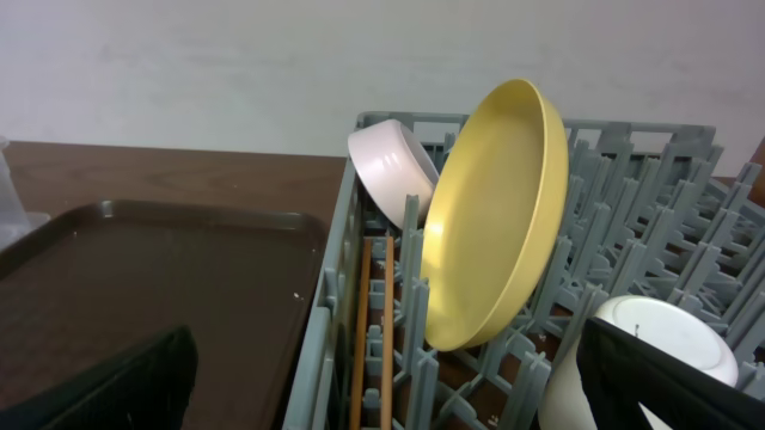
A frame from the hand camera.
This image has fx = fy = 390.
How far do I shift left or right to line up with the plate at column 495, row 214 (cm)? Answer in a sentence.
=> The off-center distance of the plate at column 495, row 214 from the gripper centerline is 8.1cm to the right.
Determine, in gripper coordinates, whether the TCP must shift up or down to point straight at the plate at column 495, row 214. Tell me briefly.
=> Shift down.
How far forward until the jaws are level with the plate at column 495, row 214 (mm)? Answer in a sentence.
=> Measured along the approach axis, the fingertips are short of the plate at column 495, row 214 by 178mm.
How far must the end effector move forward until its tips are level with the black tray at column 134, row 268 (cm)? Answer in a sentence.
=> The gripper's remaining advance to be level with the black tray at column 134, row 268 is 23.8cm.
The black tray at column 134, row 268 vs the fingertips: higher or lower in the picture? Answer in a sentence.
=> The black tray at column 134, row 268 is higher in the picture.
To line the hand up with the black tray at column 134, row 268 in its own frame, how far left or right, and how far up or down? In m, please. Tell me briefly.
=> It's 0.234m to the left and 0.128m down.
